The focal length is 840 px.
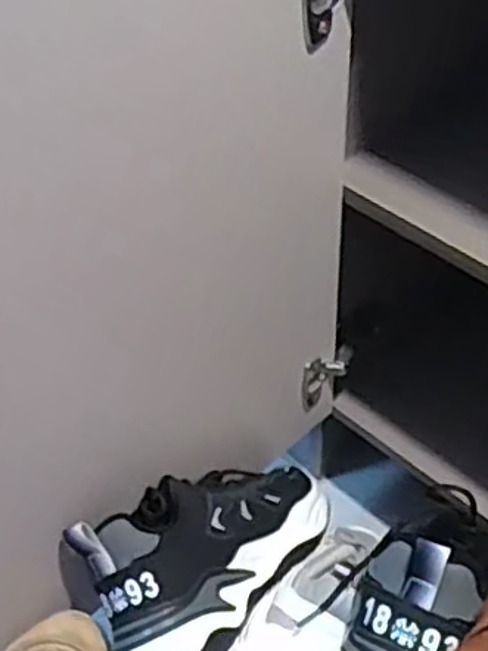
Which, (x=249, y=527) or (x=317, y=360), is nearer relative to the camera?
(x=249, y=527)

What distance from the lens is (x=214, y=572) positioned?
63.3 cm

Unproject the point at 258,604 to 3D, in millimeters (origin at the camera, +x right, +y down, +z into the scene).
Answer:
(12, 220, 660)

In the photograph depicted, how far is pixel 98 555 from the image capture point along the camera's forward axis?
60.6 cm

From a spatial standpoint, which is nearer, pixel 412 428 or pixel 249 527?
pixel 249 527

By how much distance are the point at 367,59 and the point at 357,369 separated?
36.2 centimetres

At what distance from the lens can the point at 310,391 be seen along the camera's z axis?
0.788m

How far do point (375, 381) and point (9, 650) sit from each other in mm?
448

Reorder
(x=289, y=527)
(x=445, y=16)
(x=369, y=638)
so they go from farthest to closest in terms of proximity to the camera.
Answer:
(x=289, y=527) > (x=445, y=16) > (x=369, y=638)

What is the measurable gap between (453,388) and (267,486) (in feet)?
0.883

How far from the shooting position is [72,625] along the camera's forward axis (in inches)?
25.12

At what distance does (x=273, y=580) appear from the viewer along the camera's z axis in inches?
26.77

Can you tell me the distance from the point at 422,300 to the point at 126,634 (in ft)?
1.523

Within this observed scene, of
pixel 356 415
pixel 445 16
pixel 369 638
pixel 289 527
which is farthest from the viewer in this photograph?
pixel 356 415

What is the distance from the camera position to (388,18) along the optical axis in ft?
1.985

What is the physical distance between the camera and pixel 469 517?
59.3cm

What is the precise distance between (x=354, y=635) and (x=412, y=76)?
1.322ft

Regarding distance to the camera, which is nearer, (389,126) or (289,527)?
(389,126)

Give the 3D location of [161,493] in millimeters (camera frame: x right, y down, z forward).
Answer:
(-66, 134, 665)

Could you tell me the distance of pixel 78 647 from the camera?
633mm

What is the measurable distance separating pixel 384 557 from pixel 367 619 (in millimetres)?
40

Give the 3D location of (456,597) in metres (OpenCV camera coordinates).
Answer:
(0.128, 0.163, 0.506)

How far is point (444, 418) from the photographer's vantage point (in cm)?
89.6
